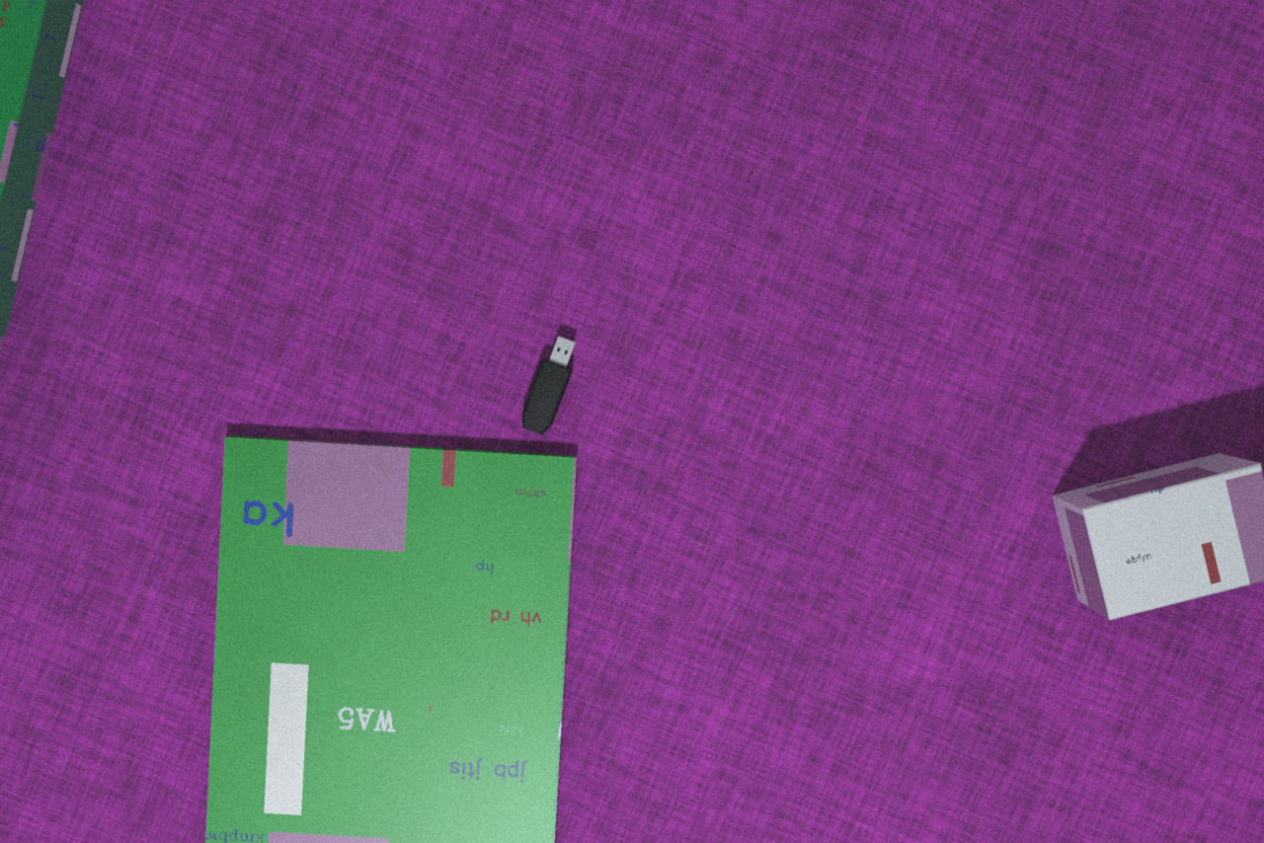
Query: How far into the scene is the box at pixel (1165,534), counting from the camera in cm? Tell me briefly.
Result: 82.7 cm from the camera.
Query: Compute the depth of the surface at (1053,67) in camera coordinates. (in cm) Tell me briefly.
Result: Roughly 87.6 cm.
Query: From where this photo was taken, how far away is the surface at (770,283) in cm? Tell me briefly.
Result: Looks like 88.1 cm.
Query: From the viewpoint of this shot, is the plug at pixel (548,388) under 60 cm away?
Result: nope
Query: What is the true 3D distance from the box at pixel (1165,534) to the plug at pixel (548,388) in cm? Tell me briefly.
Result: Looks like 27.2 cm.
